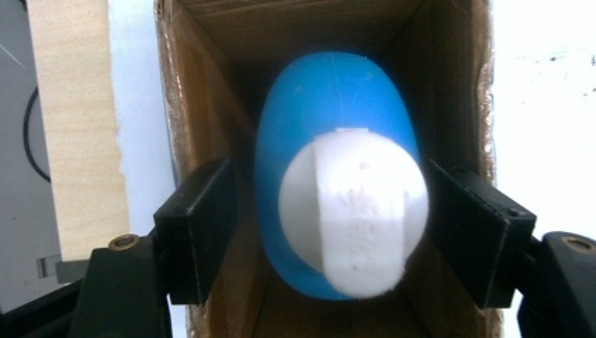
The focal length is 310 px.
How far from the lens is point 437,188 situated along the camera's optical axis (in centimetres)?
8.6

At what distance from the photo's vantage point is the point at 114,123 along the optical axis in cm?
27.7

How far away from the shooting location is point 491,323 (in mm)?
84

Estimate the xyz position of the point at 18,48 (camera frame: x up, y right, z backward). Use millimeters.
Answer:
(375, -868, -944)

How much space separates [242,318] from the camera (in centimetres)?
13.4

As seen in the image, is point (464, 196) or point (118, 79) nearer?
point (464, 196)

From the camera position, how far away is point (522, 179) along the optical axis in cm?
25.1

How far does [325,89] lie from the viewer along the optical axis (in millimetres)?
91

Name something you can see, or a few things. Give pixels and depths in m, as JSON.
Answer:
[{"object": "blue bottle", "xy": [331, 111], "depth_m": 0.081}, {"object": "white cap", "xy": [354, 211], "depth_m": 0.058}]

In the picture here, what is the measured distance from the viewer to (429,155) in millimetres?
122

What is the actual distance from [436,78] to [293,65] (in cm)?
5.9

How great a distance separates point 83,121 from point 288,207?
30.2cm

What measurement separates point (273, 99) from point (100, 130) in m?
0.26

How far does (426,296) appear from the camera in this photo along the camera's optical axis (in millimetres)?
140

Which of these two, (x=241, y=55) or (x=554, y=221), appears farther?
(x=554, y=221)

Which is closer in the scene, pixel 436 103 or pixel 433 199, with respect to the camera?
pixel 433 199

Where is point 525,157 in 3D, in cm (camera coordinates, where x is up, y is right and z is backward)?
(1.0, 18.8, -25.1)

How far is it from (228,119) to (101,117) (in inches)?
7.88
